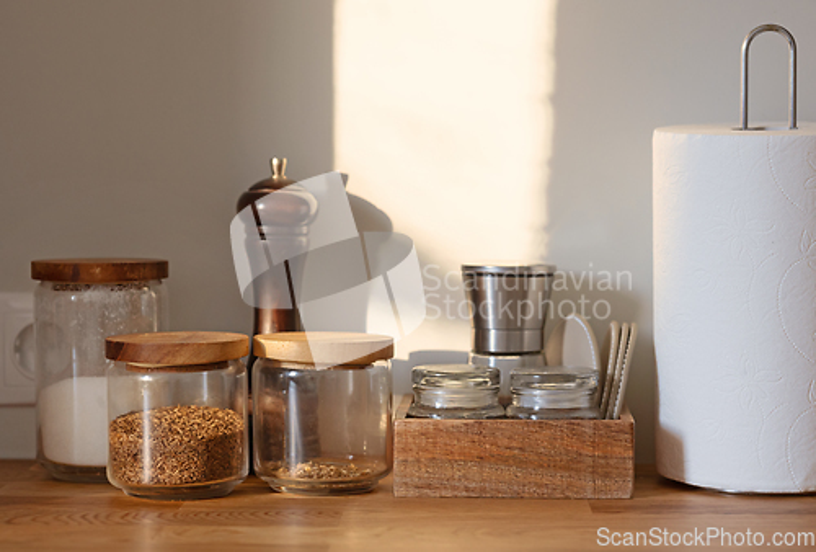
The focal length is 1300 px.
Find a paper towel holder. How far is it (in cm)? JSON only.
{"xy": [790, 74], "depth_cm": 97.6}
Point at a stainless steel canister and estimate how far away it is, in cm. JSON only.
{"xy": [508, 306], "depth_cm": 98.2}
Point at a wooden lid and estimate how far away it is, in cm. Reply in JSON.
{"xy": [177, 348], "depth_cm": 90.3}
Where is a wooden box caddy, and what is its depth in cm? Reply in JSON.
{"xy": [513, 458], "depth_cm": 91.8}
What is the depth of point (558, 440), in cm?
91.5
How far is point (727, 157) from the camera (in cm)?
89.4
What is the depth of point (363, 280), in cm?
105.7
